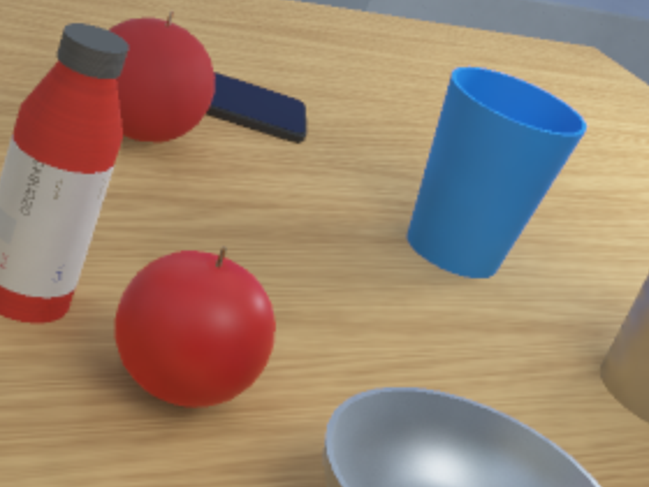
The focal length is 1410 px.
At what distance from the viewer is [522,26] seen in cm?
204.0

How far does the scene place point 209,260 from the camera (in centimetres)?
64.4

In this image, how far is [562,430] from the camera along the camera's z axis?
76.6cm

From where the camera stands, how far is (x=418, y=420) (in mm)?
663

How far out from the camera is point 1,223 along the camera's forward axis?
25.93 inches

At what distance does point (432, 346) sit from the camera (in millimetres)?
798
